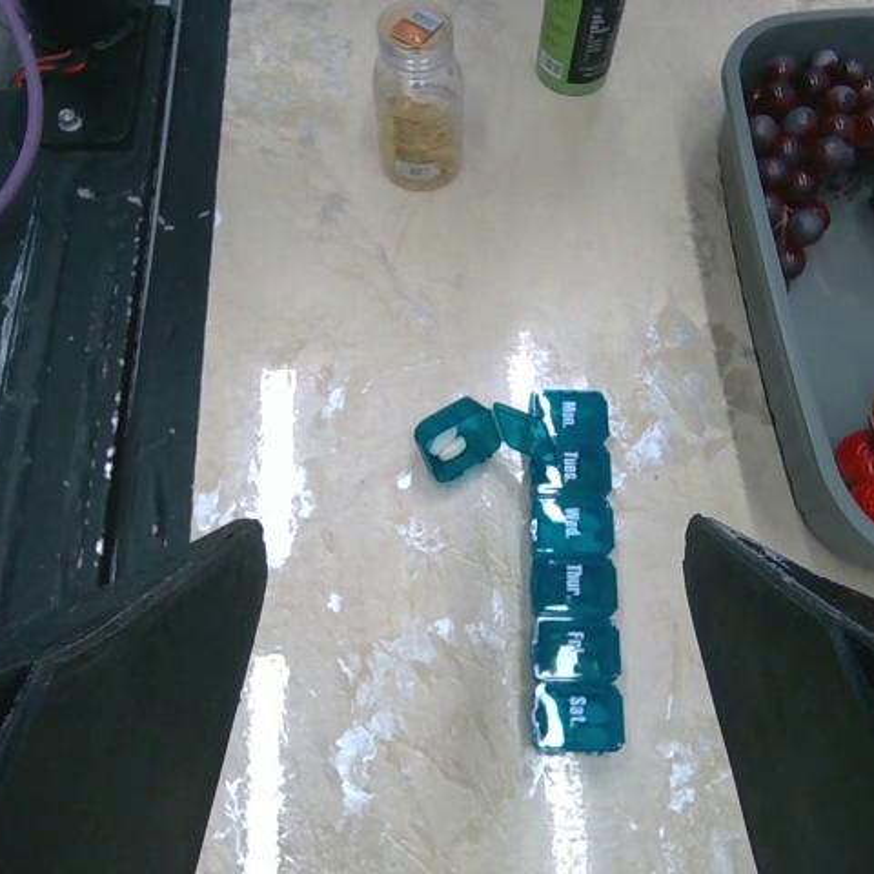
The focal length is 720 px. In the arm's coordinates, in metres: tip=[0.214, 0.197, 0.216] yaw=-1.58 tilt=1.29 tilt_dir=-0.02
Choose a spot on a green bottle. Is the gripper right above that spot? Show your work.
Green bottle: at (578, 37)
Spot straight below the gripper: (453, 661)
Offset right in the image ≈ 0.068 m
Offset up in the image ≈ 0.366 m
Image right, in the arm's axes = (cos(yaw), sin(yaw)) = (cos(-1.58), sin(-1.58)) = (-0.009, -1.000)
Image up, in the arm's axes = (-sin(yaw), cos(yaw)) = (1.000, -0.009)
Move = offset right × image right + offset up × image up = 0.068 × (-0.009, -1.000) + 0.366 × (1.000, -0.009) = (0.365, -0.071) m
New position = tip + move = (0.214, 0.197) + (0.365, -0.071) = (0.579, 0.126) m
Distance to move = √(0.365² + (-0.071)²) = 0.372 m
Lined up (within 0.02 m)? 0.372 ≥ 0.02, so no
